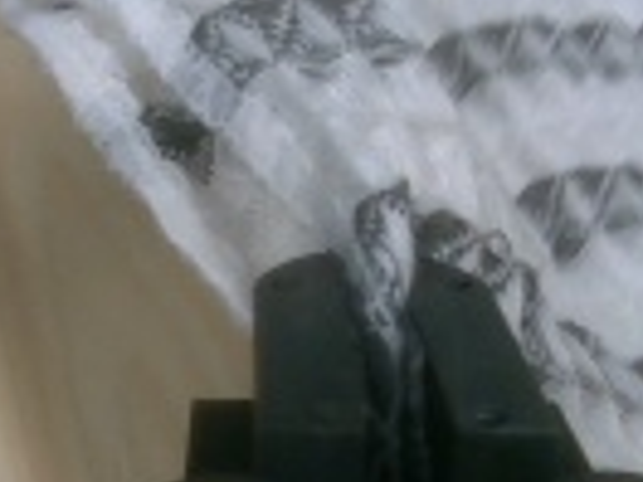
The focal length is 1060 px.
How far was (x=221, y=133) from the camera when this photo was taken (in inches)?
4.33

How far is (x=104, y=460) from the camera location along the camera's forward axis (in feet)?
0.55

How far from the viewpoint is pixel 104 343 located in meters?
0.18

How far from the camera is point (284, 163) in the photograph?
0.351 ft

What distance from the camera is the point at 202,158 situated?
113mm

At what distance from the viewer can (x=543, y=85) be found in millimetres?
211

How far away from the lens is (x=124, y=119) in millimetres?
118

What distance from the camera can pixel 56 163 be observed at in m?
0.20

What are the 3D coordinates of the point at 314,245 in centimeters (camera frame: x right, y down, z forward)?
(-0.1, 0.1, 10.5)

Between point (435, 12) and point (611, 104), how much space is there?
0.04 m

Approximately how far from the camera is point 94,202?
195mm

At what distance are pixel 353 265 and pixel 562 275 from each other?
9.5 centimetres

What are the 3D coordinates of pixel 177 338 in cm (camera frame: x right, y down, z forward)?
(-2.5, 1.7, 17.9)

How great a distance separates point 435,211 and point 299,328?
0.075 ft

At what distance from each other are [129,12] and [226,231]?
0.03m

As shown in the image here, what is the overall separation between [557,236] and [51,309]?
0.295 feet

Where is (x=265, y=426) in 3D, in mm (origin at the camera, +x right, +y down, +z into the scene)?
(-4, 13, 77)
